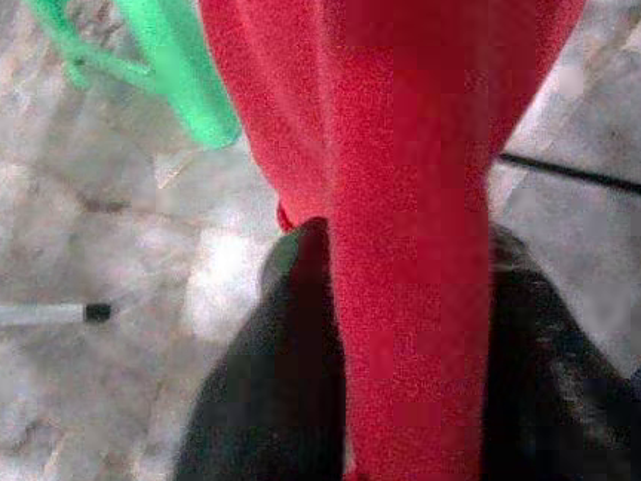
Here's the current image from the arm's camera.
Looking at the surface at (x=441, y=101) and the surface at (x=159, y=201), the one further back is the surface at (x=159, y=201).
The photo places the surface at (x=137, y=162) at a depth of 85 centimetres.
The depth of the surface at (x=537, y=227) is 72 centimetres.
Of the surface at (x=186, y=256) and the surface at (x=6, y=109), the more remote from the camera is the surface at (x=6, y=109).
